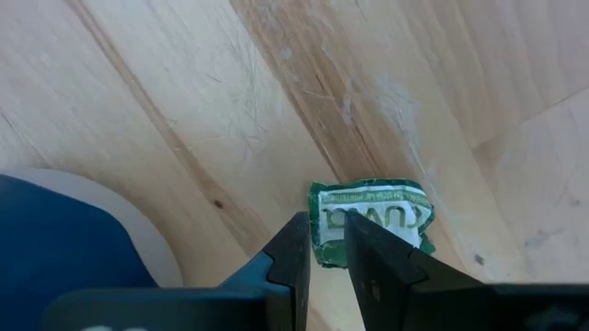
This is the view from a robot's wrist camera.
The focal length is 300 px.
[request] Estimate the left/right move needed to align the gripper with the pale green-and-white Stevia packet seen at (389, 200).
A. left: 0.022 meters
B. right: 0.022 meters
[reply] B.
